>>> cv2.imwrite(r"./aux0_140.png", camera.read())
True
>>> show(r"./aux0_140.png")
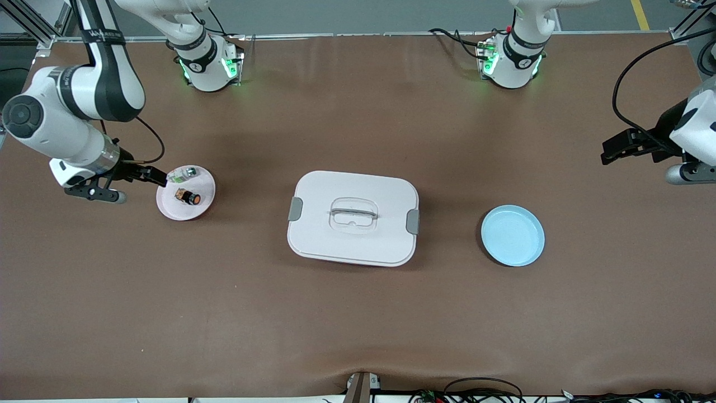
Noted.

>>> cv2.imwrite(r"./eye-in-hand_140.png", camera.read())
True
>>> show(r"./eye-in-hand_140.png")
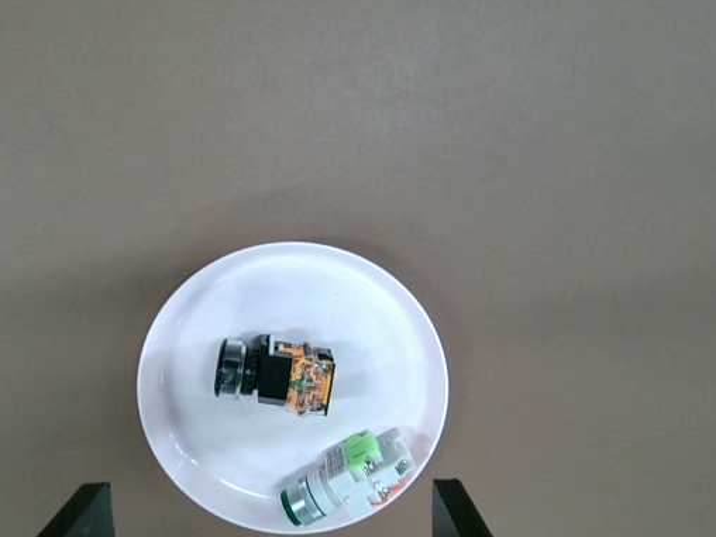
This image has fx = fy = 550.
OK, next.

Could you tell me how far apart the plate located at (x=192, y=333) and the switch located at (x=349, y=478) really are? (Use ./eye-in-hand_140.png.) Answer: approx. 12.7 cm
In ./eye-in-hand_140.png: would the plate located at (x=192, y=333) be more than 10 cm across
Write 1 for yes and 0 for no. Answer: 1
